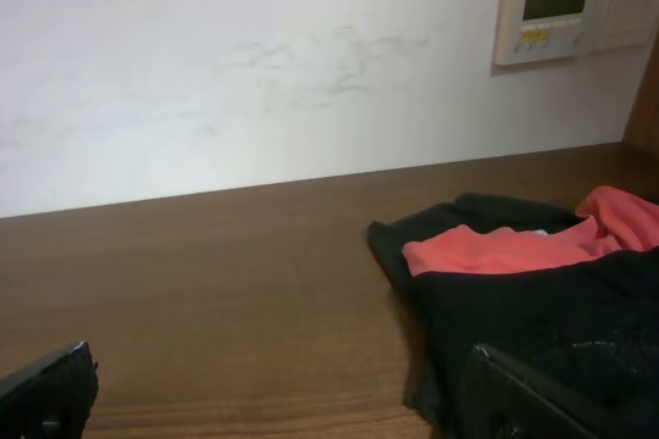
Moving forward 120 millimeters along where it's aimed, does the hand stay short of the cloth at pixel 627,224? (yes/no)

Yes

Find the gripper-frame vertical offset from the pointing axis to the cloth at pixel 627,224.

94 millimeters down

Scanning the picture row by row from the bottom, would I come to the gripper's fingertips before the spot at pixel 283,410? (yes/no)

No

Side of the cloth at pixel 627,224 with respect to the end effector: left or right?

Right

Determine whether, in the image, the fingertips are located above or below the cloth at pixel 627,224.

Below

